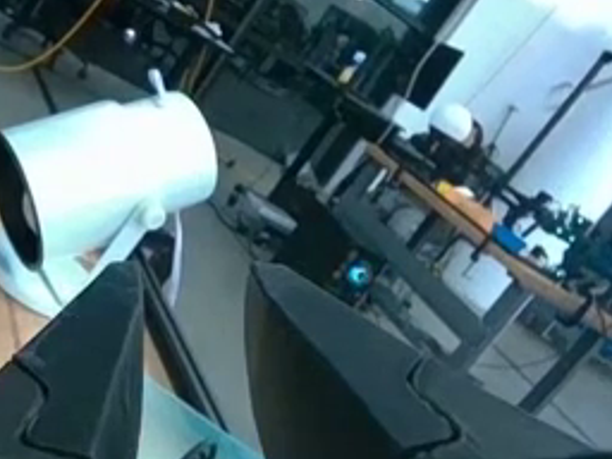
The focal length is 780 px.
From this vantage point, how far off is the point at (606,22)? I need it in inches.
181.5
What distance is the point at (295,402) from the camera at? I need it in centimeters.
9.3
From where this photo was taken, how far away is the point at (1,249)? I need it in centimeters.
56.8
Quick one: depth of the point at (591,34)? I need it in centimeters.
461.9
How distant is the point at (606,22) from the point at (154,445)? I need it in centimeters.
466.5
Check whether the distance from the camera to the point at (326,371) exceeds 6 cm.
yes
